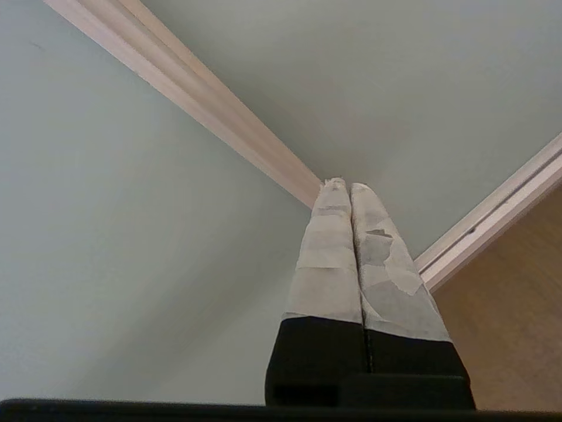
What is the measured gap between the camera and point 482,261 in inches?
30.19

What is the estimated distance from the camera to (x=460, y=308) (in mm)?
746

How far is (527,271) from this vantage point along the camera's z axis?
720mm

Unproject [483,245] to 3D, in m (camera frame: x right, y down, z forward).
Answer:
(0.414, 0.070, 0.734)

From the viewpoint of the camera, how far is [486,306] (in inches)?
28.62

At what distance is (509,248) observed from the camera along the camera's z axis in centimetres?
75.4

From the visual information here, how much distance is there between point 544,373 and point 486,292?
17.3 centimetres

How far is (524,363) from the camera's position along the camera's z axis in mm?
665

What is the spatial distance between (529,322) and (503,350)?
0.244 feet

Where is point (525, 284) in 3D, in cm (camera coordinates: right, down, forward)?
(49.2, 14.8, 71.2)

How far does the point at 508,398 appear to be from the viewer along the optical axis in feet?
2.152

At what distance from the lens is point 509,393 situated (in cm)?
65.7

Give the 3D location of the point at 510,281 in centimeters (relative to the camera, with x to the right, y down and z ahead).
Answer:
(46.7, 14.4, 72.7)

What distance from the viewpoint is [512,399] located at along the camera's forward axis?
0.653 m
